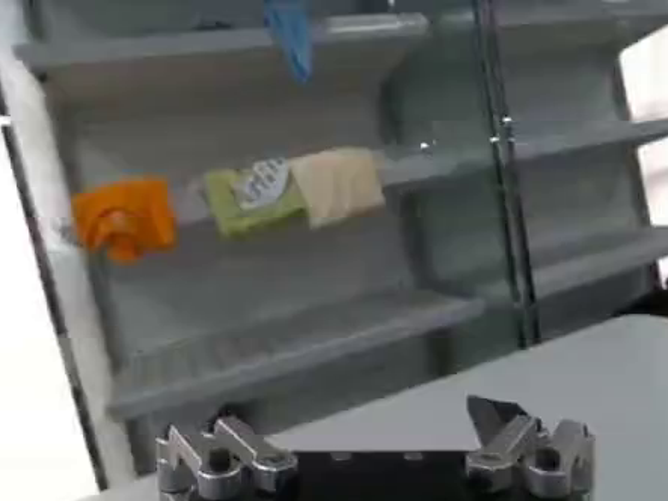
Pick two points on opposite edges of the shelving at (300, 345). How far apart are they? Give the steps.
Physical size: about 88.1 cm
Edges: (113, 396), (474, 298)
Size in pixels = sqrt((474 - 113)^2 + (396 - 298)^2) = 374 px
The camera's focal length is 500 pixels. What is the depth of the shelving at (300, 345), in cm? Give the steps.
Depth = focal length * physical size / size in pixels = 500 * 88.1 / 374 = 117.8 cm
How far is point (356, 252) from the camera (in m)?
1.53
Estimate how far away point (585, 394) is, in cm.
50.6
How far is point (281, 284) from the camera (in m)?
1.46
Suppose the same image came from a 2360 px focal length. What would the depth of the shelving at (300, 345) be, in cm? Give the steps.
Depth = focal length * physical size / size in pixels = 2360 * 88.1 / 374 = 555.9 cm
